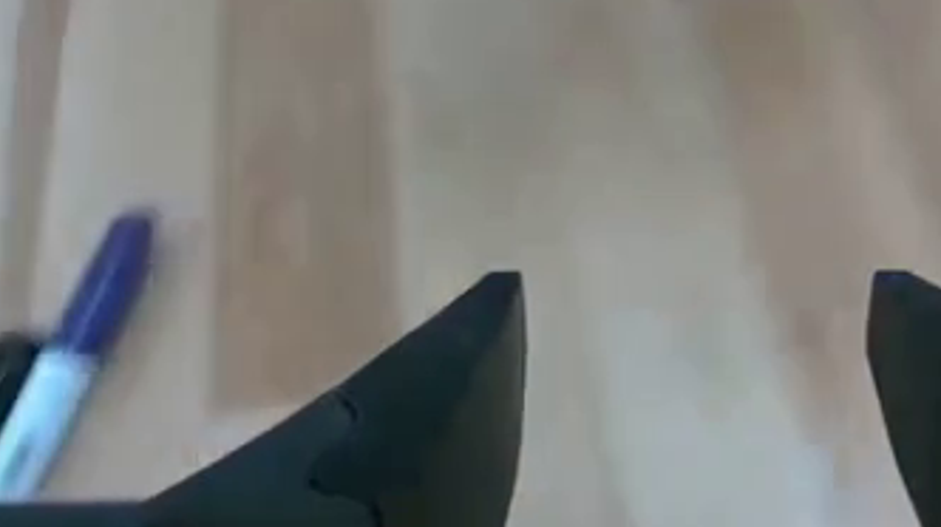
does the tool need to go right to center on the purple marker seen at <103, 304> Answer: no
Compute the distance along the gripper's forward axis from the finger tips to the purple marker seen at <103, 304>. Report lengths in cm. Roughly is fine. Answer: 9 centimeters
